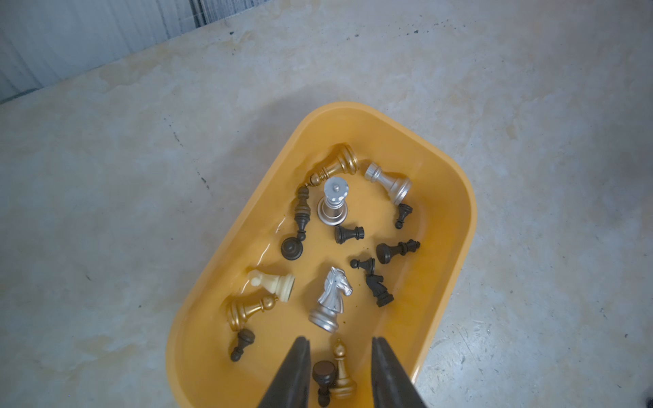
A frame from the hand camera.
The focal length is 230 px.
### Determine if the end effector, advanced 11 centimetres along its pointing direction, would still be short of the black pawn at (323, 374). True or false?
false

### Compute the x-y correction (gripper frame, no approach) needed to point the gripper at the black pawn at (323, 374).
left: 0.7 centimetres; down: 11.6 centimetres

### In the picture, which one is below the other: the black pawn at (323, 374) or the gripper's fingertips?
the black pawn at (323, 374)

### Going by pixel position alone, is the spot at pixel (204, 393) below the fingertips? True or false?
true

